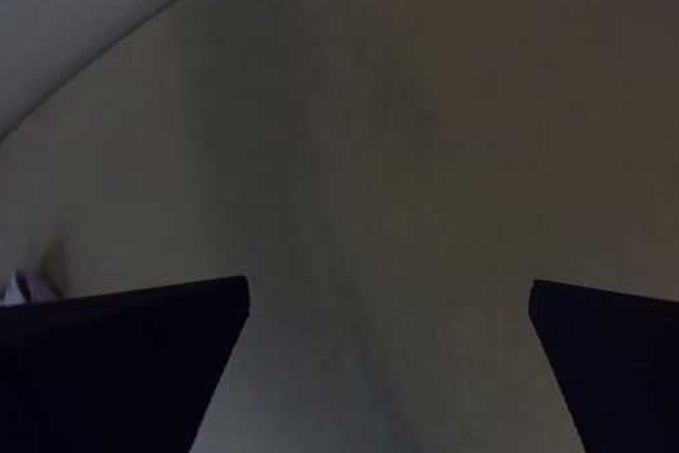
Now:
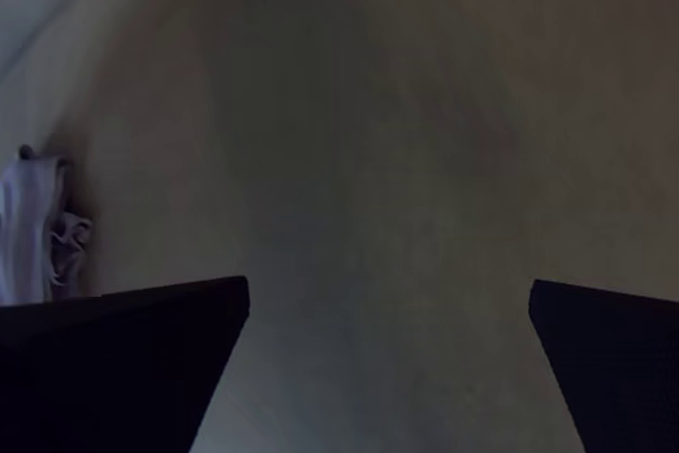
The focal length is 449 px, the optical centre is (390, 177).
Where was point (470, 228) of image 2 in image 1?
[482, 401]
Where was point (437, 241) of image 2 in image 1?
[456, 411]
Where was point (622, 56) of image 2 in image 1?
[618, 253]
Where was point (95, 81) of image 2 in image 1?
[91, 209]
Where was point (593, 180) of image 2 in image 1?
hidden
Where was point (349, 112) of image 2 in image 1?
[373, 299]
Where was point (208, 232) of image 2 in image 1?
[243, 390]
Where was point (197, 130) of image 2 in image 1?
hidden
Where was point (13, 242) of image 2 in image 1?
hidden
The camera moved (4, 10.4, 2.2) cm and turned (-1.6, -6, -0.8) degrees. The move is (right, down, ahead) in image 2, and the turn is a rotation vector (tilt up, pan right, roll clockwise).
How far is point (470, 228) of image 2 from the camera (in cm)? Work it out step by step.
Same point in image 1: (482, 401)
Lens distortion: too large to triangulate
Depth ≈ 21.5 cm
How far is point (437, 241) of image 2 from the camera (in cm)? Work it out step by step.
Same point in image 1: (456, 411)
Lens distortion: too large to triangulate
Depth ≈ 21.9 cm
